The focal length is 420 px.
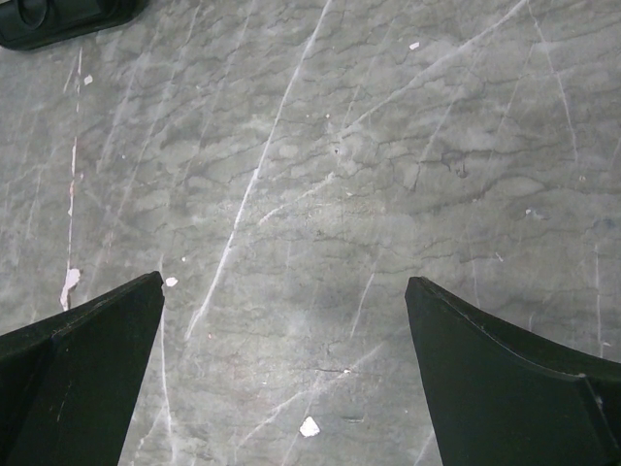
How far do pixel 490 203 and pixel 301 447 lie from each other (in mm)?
142

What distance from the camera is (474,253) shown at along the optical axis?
0.175 meters

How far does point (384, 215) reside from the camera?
0.190 metres

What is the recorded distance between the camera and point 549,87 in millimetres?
167

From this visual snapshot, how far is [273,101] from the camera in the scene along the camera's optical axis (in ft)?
0.696

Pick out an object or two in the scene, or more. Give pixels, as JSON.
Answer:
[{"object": "case handle", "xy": [44, 19]}]

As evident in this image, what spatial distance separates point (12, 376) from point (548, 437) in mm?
89

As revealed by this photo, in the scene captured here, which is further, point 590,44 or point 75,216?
point 75,216

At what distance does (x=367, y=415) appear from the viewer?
191 millimetres

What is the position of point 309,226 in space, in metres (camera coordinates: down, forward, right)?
(-0.003, 0.204, -0.001)

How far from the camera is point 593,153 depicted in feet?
0.527

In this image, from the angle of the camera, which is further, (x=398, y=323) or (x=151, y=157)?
(x=151, y=157)

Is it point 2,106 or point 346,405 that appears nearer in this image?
point 346,405

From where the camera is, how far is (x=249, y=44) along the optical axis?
0.218 meters

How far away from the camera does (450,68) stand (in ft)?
0.592

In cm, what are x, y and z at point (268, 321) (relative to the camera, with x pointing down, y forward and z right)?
(4.4, 21.1, -2.1)

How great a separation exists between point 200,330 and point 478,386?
0.167 m

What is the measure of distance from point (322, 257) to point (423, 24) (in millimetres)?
113
